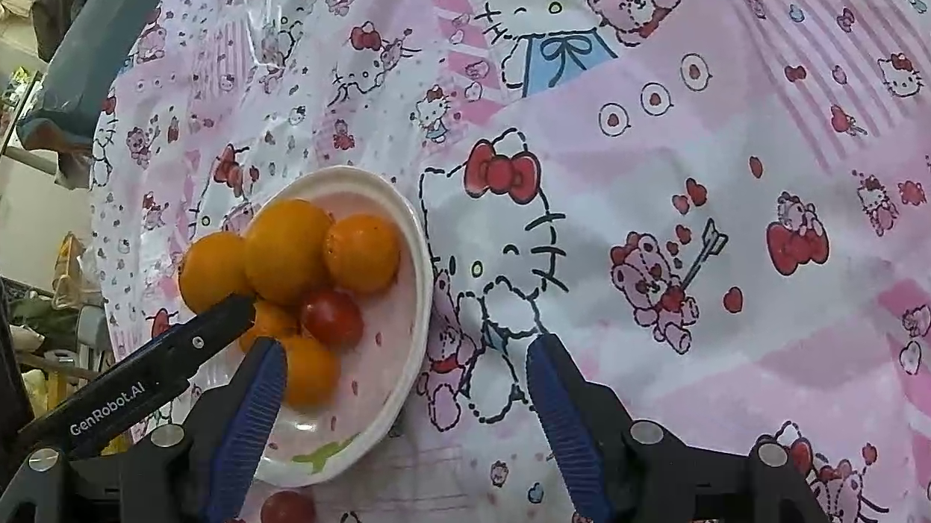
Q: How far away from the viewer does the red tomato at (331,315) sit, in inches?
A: Around 9.7 in.
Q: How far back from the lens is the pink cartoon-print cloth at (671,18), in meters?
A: About 0.172 m.
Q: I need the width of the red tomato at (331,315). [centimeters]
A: Best guess: 3.7 cm.
